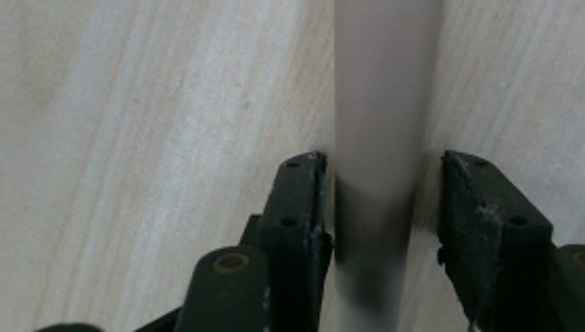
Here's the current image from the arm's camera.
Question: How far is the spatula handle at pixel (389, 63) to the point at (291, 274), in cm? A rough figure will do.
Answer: 4 cm

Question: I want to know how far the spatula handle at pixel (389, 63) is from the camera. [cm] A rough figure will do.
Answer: 8 cm

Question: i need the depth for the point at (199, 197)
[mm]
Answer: 118 mm

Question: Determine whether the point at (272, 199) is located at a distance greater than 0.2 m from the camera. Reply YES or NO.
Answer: NO

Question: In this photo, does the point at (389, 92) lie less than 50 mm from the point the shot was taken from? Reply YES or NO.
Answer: NO

